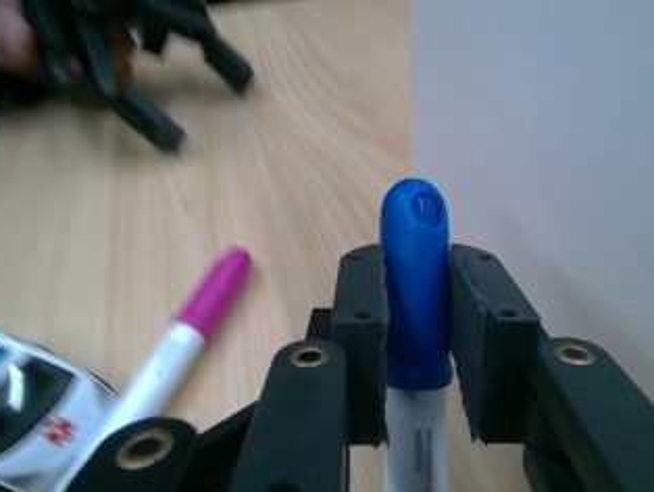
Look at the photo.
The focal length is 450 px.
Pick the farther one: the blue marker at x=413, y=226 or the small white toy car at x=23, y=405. small white toy car
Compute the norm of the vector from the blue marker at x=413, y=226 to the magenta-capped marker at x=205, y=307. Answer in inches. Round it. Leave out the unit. 5
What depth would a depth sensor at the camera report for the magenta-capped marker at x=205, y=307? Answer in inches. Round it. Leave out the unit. 7
